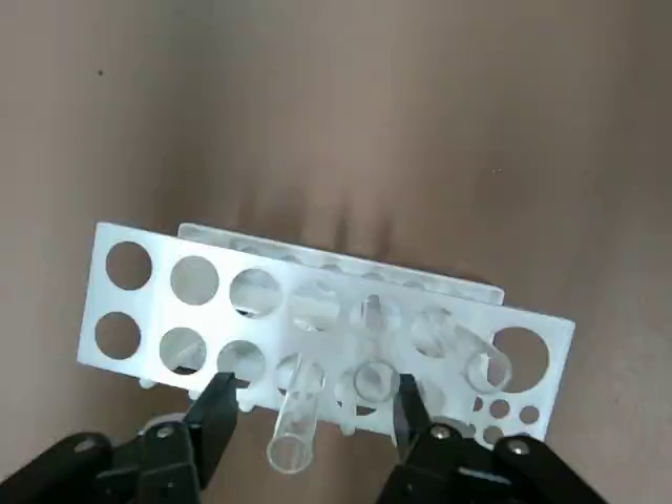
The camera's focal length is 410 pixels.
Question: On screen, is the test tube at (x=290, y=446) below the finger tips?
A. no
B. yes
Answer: B

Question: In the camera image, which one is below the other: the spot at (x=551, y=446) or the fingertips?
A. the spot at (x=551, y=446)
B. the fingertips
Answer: A

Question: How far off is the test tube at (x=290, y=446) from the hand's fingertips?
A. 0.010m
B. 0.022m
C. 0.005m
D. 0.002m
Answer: B

